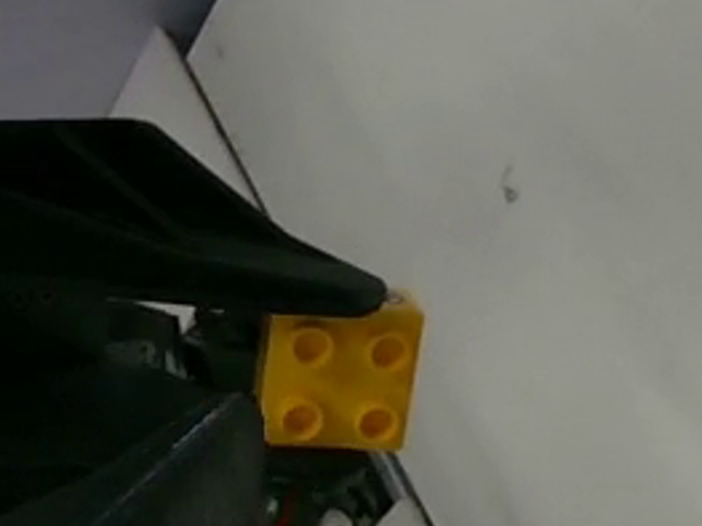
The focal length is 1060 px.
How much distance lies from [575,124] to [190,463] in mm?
357

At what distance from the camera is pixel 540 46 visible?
1.537ft

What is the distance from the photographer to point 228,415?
0.138 meters

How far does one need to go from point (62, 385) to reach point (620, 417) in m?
0.249

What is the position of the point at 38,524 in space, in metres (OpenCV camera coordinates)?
(-0.028, 0.024, 0.101)

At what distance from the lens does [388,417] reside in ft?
0.718

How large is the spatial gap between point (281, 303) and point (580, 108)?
277mm

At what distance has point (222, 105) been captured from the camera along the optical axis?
677 millimetres

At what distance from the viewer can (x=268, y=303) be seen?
205 millimetres

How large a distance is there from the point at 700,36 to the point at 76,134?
26.7cm

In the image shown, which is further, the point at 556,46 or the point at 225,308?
the point at 556,46

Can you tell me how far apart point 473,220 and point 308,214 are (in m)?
0.130

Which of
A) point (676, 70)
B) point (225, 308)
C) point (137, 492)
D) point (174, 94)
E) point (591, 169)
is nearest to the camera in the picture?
point (137, 492)

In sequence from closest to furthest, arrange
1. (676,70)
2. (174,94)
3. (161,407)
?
1. (161,407)
2. (676,70)
3. (174,94)

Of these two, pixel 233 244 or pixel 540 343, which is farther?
pixel 540 343

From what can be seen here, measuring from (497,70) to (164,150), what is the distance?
0.924 ft

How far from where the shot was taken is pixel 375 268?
1.796ft

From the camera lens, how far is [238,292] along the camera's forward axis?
7.99 inches

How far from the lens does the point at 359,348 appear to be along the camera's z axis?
215 millimetres

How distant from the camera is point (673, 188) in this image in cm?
40.6

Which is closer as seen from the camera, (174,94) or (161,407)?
(161,407)

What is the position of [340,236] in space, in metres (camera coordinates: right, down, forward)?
(-0.005, -0.014, 0.572)

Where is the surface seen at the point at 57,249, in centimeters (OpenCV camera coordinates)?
(-5.2, -0.2, 19.9)
